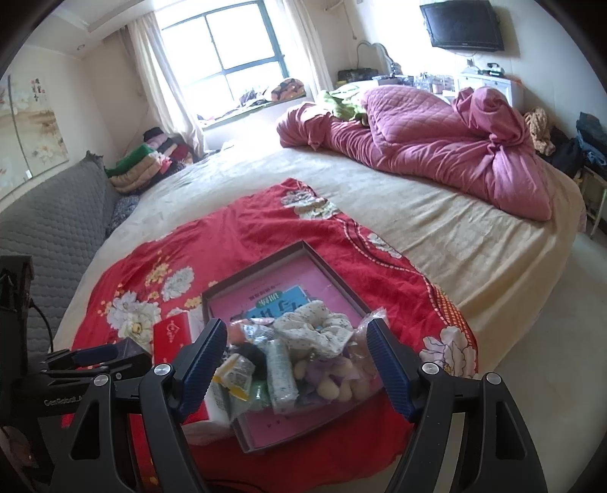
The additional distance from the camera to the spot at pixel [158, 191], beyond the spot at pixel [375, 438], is 119 cm.
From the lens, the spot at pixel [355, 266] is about 40 cm away.
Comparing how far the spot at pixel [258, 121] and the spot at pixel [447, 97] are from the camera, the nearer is the spot at pixel [447, 97].
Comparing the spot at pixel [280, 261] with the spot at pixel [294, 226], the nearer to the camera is the spot at pixel [280, 261].
